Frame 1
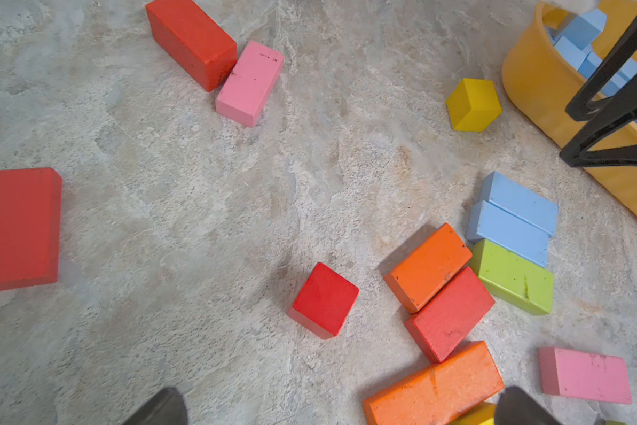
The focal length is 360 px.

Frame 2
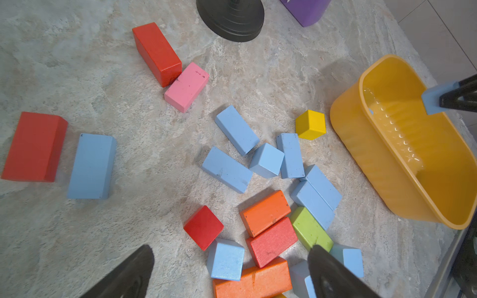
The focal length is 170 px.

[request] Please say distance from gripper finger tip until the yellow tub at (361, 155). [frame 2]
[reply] 25.8 centimetres
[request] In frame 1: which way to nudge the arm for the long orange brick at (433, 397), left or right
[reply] right
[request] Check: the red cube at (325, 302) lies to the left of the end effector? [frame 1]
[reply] yes
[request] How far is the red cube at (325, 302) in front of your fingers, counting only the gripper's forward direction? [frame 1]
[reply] 8.7 centimetres
